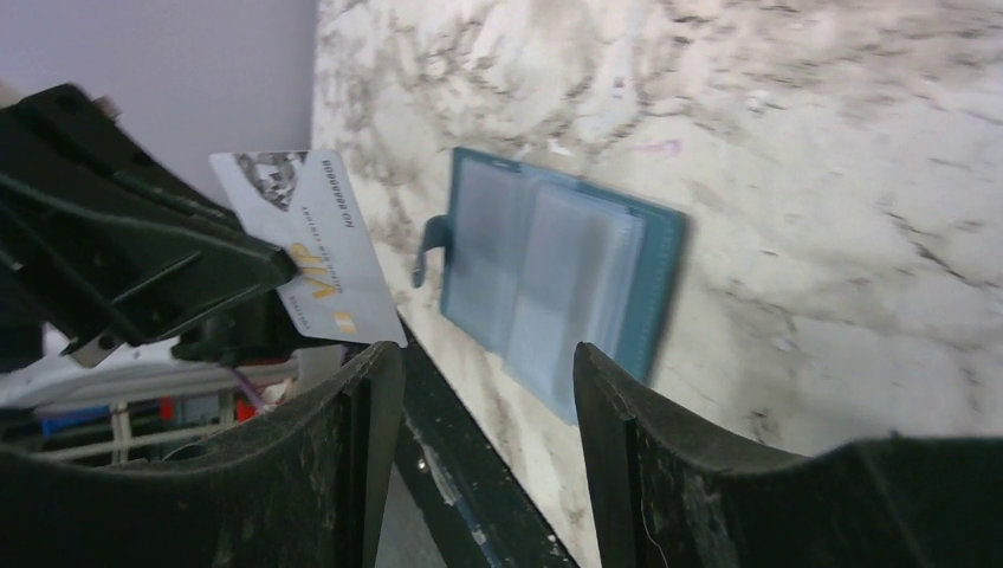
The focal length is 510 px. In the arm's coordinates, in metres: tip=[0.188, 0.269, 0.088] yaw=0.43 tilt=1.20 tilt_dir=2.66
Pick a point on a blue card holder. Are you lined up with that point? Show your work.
Blue card holder: at (562, 249)
Spot straight below the gripper: (658, 332)
Offset right in the picture ≈ -0.047 m
Offset up in the picture ≈ 0.032 m
Picture right, in the arm's axes = (cos(yaw), sin(yaw)) = (cos(0.43), sin(0.43)) = (0.909, 0.417)
Picture up, in the arm's axes = (-sin(yaw), cos(yaw)) = (-0.417, 0.909)
Move = offset right × picture right + offset up × picture up = -0.047 × (0.909, 0.417) + 0.032 × (-0.417, 0.909) = (-0.056, 0.009) m
New position = tip + move = (0.188, 0.269) + (-0.056, 0.009) = (0.132, 0.278) m
Length of the move = √((-0.056)² + 0.009²) = 0.057 m
Lined up (within 0.02 m)? 0.057 ≥ 0.02, so no
